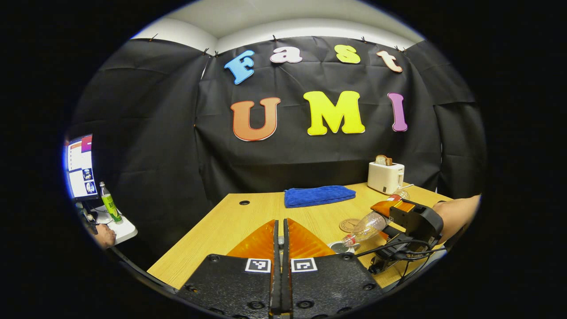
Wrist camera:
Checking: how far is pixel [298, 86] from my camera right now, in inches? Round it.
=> approx. 29 in
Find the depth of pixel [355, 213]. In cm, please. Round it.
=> approx. 45 cm
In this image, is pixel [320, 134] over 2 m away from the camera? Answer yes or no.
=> no
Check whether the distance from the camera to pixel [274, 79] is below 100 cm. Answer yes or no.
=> yes
